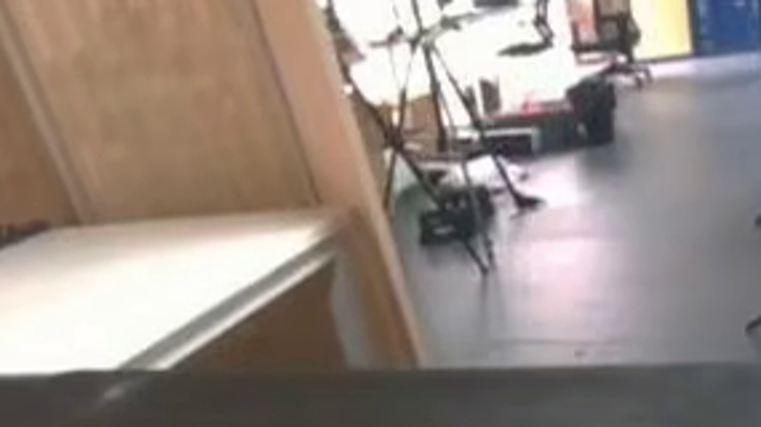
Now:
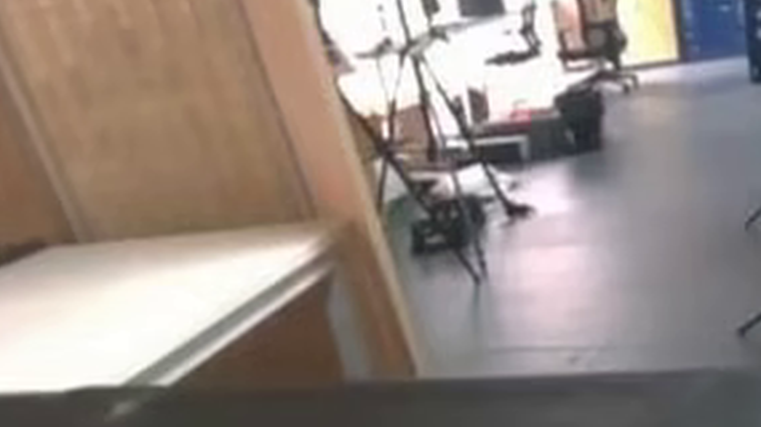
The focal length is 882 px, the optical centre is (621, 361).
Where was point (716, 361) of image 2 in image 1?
[725, 356]
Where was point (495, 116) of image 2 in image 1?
[506, 107]
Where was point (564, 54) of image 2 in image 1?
[577, 46]
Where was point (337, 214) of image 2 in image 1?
[342, 201]
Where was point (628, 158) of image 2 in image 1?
[640, 152]
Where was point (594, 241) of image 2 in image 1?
[603, 234]
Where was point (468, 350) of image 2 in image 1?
[473, 341]
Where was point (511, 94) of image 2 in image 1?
[523, 86]
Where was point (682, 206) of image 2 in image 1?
[692, 201]
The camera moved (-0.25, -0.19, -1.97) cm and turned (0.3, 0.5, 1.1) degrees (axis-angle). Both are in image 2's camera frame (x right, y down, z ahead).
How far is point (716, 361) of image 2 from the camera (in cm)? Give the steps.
Same point in image 1: (725, 356)
Lens distortion: small
Corrected for the turn = (725, 356) rotated by (-0.3, -0.5, -1.1) degrees = (717, 359)
Shift in y = 359 - 361 = -2 px, too small to triangulate
Estimated depth: about 257.9 cm
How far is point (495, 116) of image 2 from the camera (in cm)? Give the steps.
Same point in image 1: (506, 107)
Lens distortion: small
Corrected for the turn = (506, 107) rotated by (-0.3, -0.5, -1.1) degrees = (494, 114)
Shift in y = 114 - 116 = -2 px, too small to triangulate
Estimated depth: about 536.3 cm
